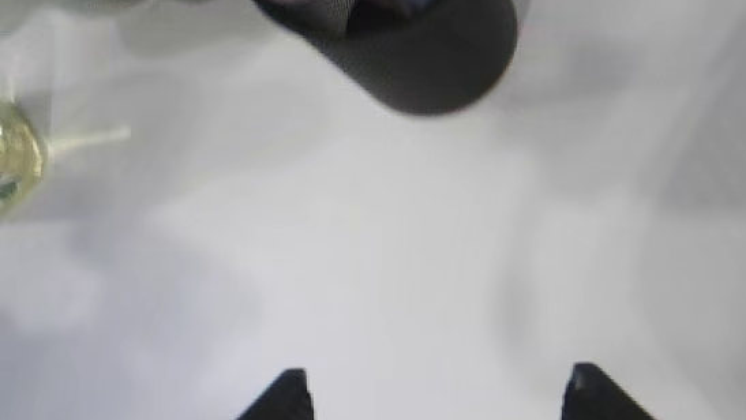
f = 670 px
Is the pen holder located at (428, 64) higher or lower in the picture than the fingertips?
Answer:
higher
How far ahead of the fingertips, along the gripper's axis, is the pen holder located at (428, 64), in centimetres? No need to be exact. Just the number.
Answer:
15
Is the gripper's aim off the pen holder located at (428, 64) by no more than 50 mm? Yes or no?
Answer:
yes
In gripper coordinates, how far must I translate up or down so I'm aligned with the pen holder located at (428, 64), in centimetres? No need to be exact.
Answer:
3 up
